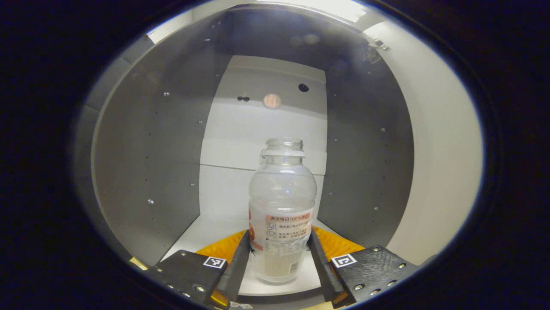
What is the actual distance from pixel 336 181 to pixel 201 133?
39.1 cm

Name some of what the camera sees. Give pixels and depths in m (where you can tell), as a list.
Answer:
- open cabinet [146, 172]
- bottle [280, 215]: 0.092 m

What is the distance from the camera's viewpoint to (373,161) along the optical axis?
223mm

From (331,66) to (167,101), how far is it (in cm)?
53.5

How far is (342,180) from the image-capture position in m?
0.316

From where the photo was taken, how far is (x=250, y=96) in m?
0.386

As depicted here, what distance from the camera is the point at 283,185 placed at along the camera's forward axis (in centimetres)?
10.2

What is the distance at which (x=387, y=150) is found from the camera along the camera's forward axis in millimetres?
189

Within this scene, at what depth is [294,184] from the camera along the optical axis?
102 millimetres

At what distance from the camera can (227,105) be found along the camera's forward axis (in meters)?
0.370

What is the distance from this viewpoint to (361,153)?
262 millimetres

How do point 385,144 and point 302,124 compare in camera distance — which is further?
point 302,124

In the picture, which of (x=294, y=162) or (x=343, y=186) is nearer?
(x=294, y=162)

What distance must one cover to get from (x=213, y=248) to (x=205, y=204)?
0.306 metres

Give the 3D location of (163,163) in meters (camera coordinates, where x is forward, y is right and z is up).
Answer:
(0.162, -0.174, -0.012)

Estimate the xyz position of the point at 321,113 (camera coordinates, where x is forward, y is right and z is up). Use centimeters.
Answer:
(42.5, 15.8, 16.9)

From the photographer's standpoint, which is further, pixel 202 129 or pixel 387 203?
pixel 202 129

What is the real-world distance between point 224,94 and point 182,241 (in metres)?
0.460
